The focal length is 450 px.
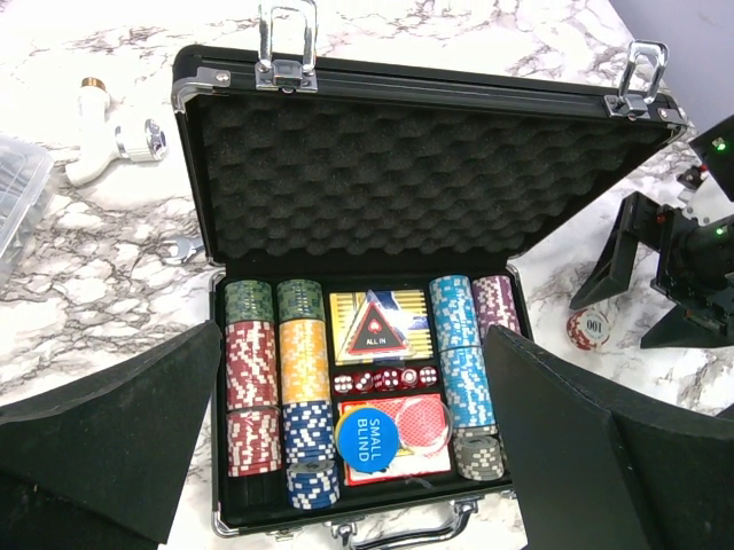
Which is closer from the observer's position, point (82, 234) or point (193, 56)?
point (193, 56)

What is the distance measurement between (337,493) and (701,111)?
73.6 centimetres

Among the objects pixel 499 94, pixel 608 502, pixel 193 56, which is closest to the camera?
pixel 608 502

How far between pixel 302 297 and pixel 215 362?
23.2 centimetres

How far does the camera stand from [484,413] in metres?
0.386

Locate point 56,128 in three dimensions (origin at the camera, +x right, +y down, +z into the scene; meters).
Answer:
(-0.301, -0.146, 0.426)

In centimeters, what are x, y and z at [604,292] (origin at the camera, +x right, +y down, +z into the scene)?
(22.0, 1.1, 41.9)

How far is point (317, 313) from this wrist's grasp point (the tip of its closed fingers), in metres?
0.237

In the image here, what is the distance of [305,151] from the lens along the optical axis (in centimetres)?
27.0

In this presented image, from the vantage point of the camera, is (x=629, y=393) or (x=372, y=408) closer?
(x=629, y=393)

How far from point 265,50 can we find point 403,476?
1.060 feet

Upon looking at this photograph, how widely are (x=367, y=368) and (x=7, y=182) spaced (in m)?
0.340

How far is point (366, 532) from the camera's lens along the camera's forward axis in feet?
1.229

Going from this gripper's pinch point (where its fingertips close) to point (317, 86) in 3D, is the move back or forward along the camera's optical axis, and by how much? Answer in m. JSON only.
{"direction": "forward", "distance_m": 0.062}

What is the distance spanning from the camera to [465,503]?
0.370m

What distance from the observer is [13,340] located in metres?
0.360

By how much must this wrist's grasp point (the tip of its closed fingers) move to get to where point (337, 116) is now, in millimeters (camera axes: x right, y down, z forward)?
(-11, -108, 95)

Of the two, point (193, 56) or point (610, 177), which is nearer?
point (193, 56)

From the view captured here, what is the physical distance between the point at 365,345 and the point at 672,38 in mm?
685

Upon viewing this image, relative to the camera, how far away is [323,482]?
0.338 meters

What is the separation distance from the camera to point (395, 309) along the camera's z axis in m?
0.415

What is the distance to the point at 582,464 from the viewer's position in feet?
0.274

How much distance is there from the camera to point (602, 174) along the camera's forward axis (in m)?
0.330

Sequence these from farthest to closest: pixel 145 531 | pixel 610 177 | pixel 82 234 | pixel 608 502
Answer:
1. pixel 82 234
2. pixel 610 177
3. pixel 145 531
4. pixel 608 502

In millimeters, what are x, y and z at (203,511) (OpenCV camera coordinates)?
(-132, 183, 353)

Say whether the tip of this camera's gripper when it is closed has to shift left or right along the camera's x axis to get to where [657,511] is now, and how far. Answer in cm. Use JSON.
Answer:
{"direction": "right", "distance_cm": 4.7}

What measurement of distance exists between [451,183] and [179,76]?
187 millimetres
